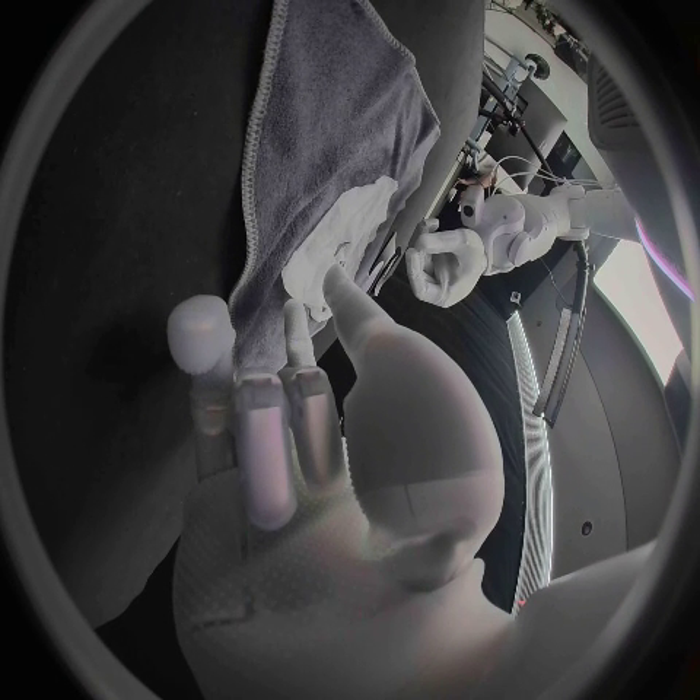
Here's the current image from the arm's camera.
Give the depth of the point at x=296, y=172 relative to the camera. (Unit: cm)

9.3 cm

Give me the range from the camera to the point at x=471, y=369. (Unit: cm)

135.4 cm

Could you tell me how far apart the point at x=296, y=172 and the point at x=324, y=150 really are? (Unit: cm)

2.3 cm

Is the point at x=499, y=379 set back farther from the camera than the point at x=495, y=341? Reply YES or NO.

NO

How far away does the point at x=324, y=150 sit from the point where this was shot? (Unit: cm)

9.6 cm

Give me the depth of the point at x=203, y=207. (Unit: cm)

6.4 cm

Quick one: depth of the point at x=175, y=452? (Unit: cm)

12.4 cm

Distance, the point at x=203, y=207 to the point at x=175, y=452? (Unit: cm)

16.0 cm

